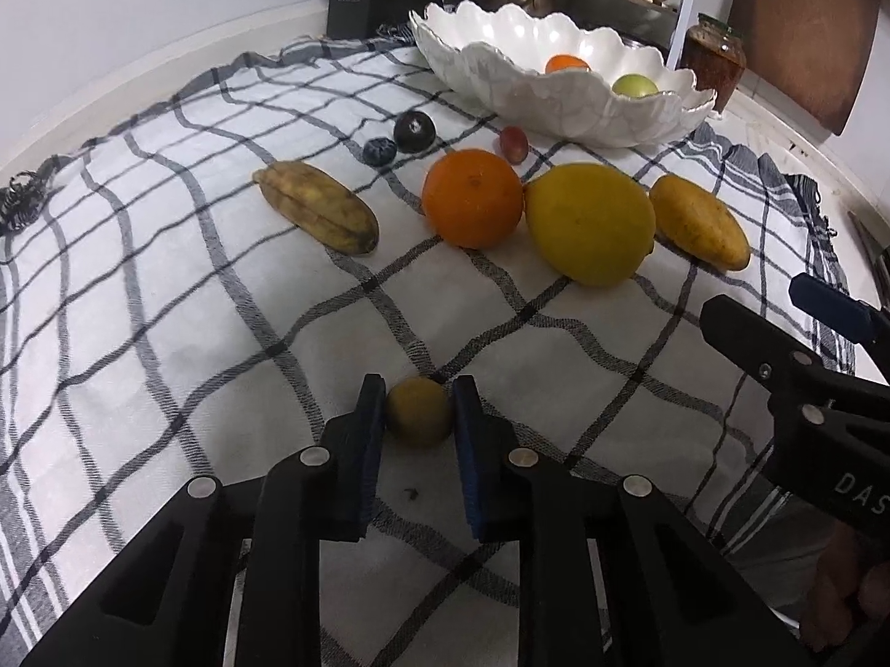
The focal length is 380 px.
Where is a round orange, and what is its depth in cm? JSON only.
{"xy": [472, 197], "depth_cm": 16.0}
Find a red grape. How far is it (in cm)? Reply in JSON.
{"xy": [513, 141], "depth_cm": 23.1}
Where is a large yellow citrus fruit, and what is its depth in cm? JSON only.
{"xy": [590, 224], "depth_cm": 14.4}
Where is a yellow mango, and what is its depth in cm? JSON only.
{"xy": [700, 222], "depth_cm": 16.9}
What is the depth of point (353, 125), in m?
0.262
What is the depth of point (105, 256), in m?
0.175
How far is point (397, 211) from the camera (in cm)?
19.9
